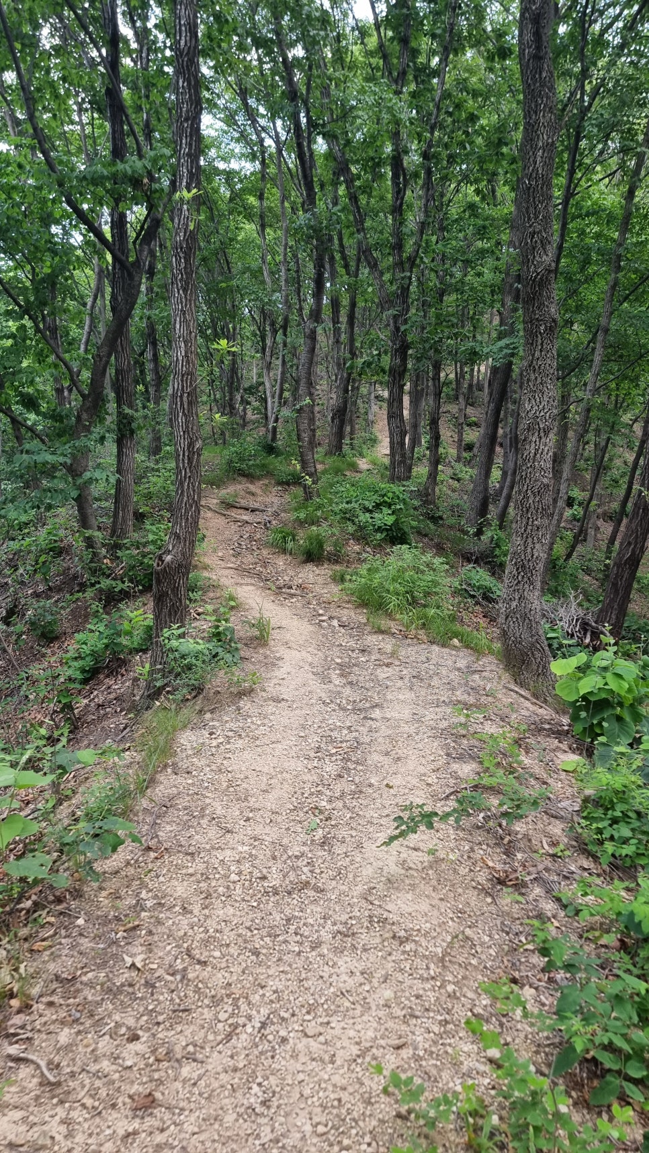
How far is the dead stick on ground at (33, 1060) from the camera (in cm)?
216.2
